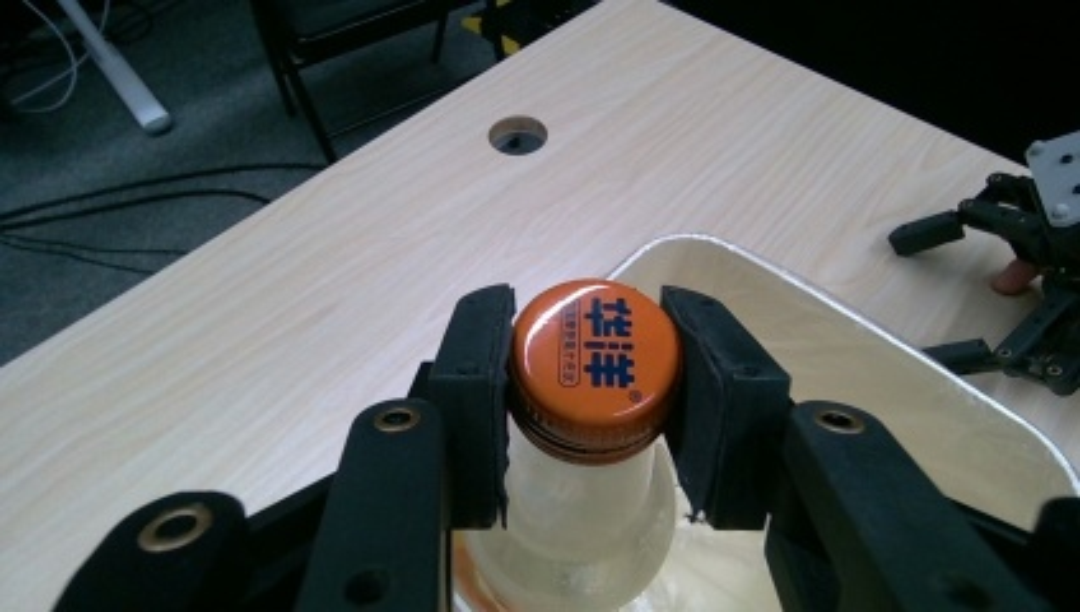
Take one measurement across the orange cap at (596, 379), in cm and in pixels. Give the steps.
True size ≈ 3.0 cm
Edge pixels: (596, 281), (596, 462)
Size in pixels = 462 − 281 = 181 px
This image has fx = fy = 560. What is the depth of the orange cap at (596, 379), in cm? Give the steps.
Distance = focal length × true size / size in pixels = 560 × 3.0 / 181 = 9.3 cm
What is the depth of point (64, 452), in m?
0.322
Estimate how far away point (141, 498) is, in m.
0.307
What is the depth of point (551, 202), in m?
0.423
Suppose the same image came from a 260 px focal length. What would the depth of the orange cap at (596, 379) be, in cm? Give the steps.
Distance = focal length × true size / size in pixels = 260 × 3.0 / 181 = 4.3 cm
